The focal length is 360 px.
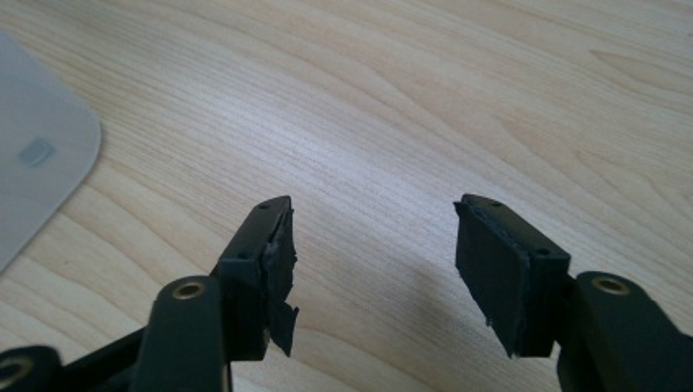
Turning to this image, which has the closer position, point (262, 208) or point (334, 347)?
point (262, 208)

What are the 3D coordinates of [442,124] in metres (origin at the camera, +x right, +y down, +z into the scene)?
(0.040, -0.030, 0.149)

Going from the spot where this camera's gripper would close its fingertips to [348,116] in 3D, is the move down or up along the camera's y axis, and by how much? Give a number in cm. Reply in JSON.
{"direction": "up", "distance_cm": 4.0}

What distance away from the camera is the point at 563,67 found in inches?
6.21

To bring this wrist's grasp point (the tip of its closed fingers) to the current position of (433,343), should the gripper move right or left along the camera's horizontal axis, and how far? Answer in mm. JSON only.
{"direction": "right", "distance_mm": 20}

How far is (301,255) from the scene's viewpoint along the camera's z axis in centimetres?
13.0

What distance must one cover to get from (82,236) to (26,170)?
42mm

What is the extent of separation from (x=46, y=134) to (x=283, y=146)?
0.105 m

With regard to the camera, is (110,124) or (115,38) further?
(115,38)

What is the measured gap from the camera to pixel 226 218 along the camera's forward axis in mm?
136

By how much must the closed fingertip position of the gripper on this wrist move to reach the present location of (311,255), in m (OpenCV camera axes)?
(-0.021, 0.015, 0.017)

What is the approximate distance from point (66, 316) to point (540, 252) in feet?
0.493

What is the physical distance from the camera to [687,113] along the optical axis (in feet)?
0.480

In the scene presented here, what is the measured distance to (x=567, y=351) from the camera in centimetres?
6.5

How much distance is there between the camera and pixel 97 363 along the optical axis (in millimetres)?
60

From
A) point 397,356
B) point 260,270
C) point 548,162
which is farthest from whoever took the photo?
point 548,162

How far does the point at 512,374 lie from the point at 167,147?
0.154 metres

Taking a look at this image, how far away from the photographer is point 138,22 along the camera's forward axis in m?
0.180

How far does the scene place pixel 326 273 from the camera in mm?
127

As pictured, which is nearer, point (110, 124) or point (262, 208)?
point (262, 208)

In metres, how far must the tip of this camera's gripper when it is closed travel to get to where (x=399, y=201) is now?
0.027

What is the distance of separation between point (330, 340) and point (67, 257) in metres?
0.104

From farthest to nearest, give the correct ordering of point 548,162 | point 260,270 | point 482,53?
point 482,53 > point 548,162 > point 260,270

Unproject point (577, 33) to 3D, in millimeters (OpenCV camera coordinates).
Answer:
(109, -76, 165)

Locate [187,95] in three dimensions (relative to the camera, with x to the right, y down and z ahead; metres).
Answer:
(-0.072, -0.045, 0.160)

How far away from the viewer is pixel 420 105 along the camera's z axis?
0.153m

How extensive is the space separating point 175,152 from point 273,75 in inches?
2.16
